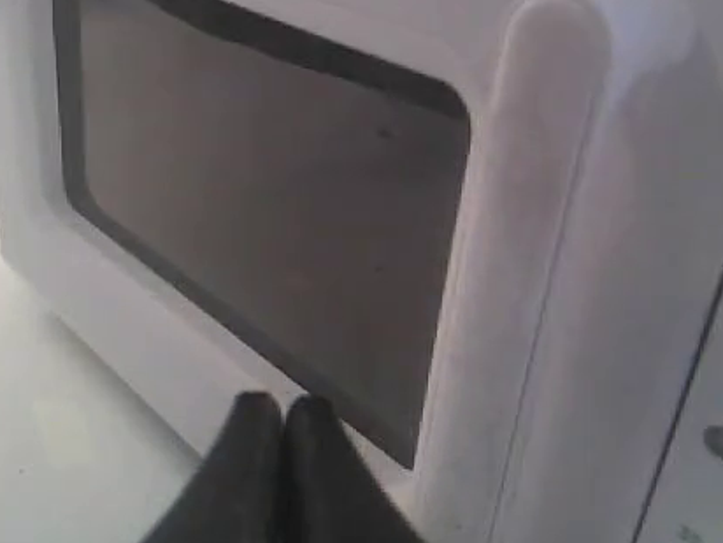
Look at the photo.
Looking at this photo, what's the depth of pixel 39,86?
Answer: 36.5 cm
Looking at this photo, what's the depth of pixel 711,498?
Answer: 16.7 cm
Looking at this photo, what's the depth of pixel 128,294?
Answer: 34.1 cm
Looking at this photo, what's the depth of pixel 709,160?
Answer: 14.8 cm
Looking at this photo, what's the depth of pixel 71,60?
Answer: 34.1 cm
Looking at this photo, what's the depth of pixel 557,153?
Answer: 16.0 cm
